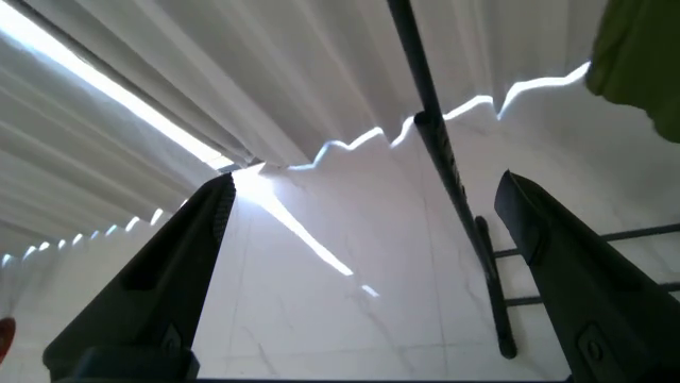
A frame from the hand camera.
Out of the surface at (46, 68) and the surface at (70, 254), closest to the camera is the surface at (46, 68).
Out of the surface at (292, 100) and the surface at (389, 306), closest to the camera is the surface at (389, 306).
Going straight from the surface at (46, 68) to the surface at (519, 147) covers one hundred sixty-two centimetres.
The camera sees the surface at (519, 147) at a depth of one hundred eighteen centimetres.
The surface at (524, 157) appears at a camera distance of one hundred fifteen centimetres.
